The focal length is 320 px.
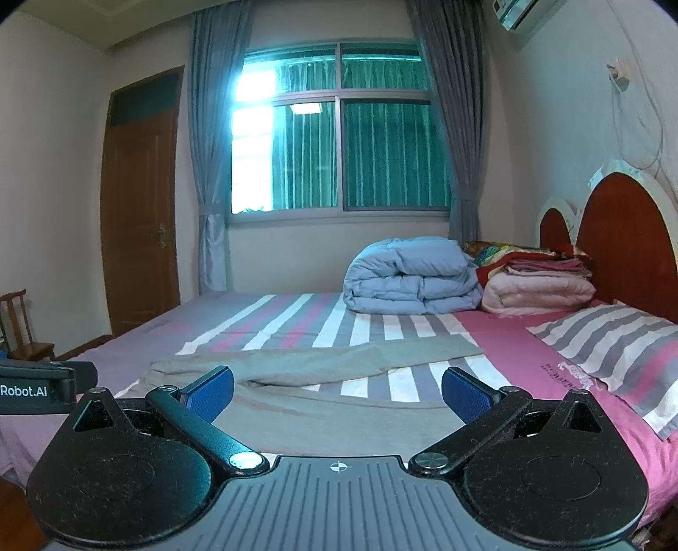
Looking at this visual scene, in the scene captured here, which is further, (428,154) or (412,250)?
(428,154)

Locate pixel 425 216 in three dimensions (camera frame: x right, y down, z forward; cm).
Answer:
(59.9, -50.7, 204.7)

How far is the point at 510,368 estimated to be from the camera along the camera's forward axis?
67.2 centimetres

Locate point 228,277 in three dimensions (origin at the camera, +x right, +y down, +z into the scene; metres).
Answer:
(-0.774, -0.102, 2.185)

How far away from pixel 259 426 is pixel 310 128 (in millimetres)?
2095

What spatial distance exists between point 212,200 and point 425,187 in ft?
4.840

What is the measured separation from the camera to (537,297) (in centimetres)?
106.6

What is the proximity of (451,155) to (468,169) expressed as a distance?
0.144 meters

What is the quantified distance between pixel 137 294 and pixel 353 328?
212.5cm

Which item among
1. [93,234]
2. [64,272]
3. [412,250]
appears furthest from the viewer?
[93,234]

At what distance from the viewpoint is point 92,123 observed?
191.7 centimetres

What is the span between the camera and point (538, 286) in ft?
3.457

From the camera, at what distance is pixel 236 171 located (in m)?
2.161

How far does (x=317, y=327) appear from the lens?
105.8cm

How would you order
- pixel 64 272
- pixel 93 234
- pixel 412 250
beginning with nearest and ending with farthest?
pixel 412 250
pixel 64 272
pixel 93 234

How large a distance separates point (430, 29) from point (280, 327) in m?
2.376

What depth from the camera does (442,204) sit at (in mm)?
2080

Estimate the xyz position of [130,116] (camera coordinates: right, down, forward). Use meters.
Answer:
(-1.806, -1.538, 2.039)

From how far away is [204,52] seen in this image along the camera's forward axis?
5.905 ft

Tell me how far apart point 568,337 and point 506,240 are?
149.1 centimetres

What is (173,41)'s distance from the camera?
1.891 metres

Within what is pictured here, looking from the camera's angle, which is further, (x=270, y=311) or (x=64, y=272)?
(x=64, y=272)

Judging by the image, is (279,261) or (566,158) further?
(279,261)
